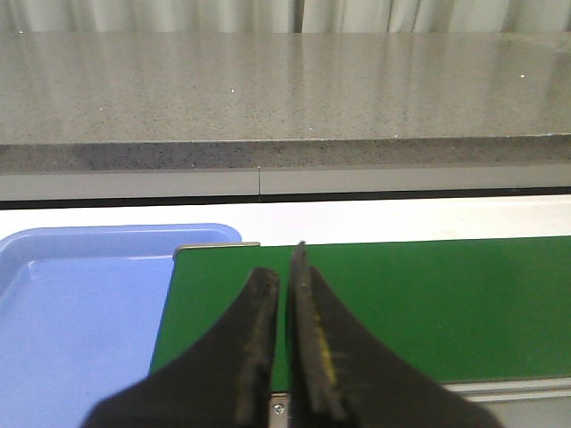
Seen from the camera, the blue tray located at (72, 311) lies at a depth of 0.43 meters.
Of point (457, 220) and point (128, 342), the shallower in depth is point (128, 342).
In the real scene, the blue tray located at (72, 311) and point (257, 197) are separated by 0.27 meters, point to point.
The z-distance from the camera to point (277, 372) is 0.19 meters.
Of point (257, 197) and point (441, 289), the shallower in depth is point (441, 289).
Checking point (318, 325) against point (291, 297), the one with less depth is point (318, 325).
